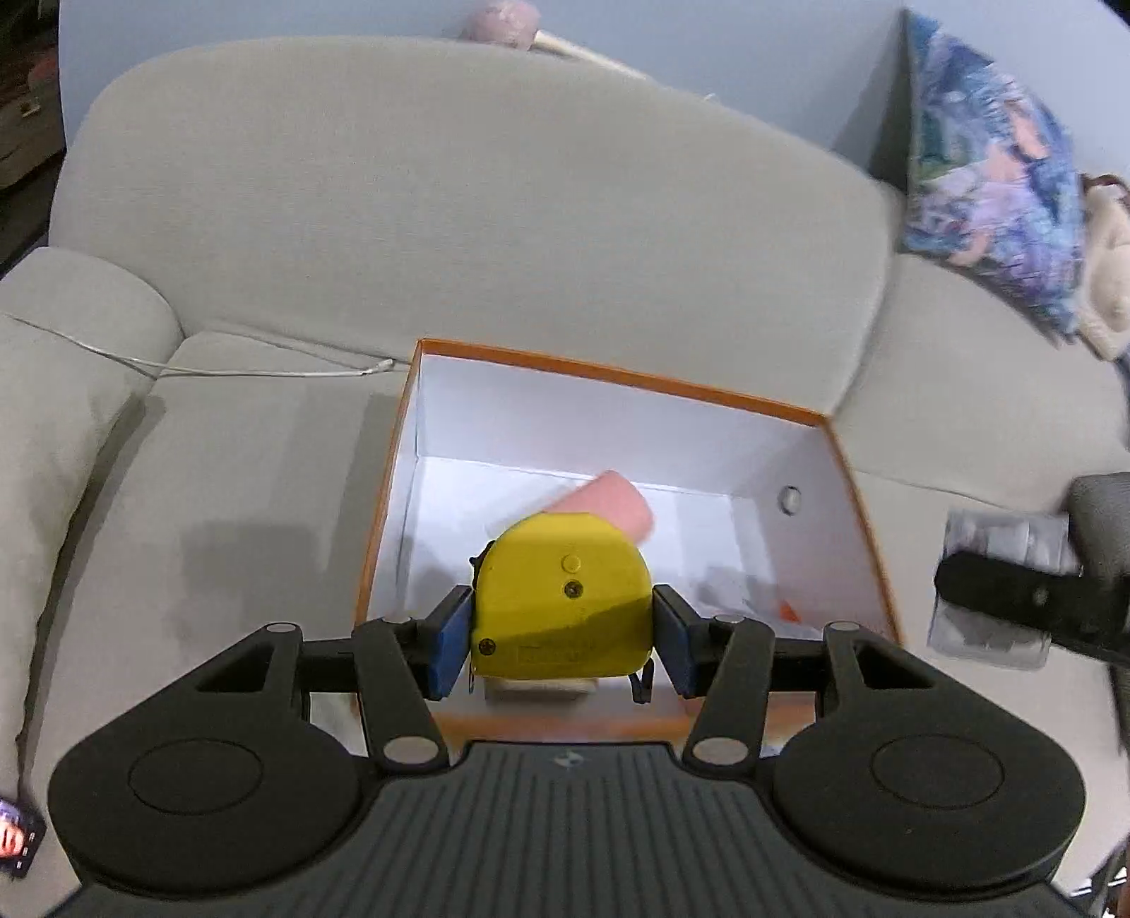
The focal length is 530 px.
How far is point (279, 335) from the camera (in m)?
0.45
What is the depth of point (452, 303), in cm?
44.9
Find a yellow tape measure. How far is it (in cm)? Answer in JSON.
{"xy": [562, 601], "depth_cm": 14.5}
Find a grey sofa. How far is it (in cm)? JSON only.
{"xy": [460, 212], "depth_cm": 40.6}
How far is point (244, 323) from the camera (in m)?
0.44
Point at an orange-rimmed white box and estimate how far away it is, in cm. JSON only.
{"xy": [622, 382], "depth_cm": 32.7}
